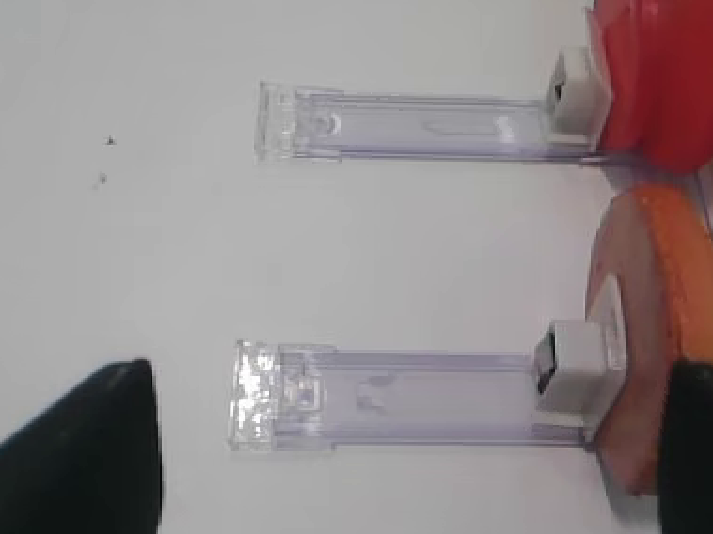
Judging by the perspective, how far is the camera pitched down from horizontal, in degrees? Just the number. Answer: 60
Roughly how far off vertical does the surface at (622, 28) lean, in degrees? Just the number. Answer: 14
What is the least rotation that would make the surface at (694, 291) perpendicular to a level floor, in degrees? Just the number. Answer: 82
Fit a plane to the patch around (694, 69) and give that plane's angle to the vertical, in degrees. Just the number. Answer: 30
